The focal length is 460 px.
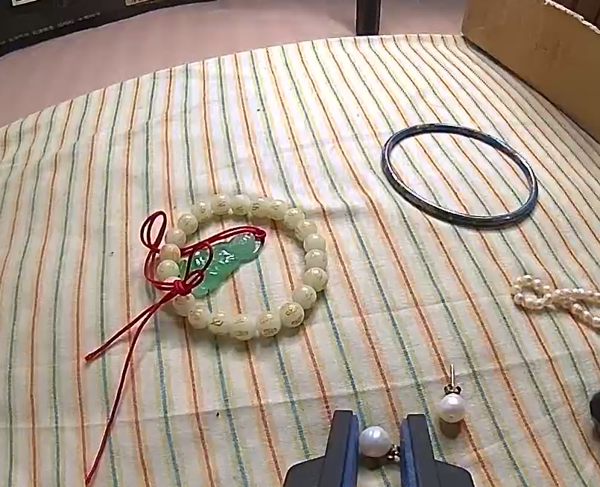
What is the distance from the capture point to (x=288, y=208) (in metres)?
0.170

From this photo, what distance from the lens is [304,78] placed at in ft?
0.787

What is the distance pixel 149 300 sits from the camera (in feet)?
0.484

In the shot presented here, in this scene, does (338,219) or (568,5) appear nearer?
(338,219)

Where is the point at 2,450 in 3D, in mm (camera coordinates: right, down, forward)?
(-97, 58, 111)

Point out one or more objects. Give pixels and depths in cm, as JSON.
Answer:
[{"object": "striped bedspread", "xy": [1, 437], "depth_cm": 11.4}, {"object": "pearl earring", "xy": [376, 441], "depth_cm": 11.4}]

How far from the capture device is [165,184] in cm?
18.5

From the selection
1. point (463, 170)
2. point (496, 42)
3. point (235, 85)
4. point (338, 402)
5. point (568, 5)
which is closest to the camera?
point (338, 402)

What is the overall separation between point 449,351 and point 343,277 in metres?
0.043

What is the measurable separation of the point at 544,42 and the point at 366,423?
0.751ft

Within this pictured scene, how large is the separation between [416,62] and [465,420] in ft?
0.710

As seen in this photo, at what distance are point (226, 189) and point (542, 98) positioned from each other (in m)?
0.196

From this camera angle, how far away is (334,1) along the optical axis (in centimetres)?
34.6

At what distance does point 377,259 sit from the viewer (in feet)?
0.517

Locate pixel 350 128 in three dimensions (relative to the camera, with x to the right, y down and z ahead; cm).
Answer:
(2.2, -5.4, 21.0)

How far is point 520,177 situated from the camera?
19.1 centimetres

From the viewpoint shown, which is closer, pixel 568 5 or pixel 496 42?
pixel 496 42

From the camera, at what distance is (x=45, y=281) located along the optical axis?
153 millimetres
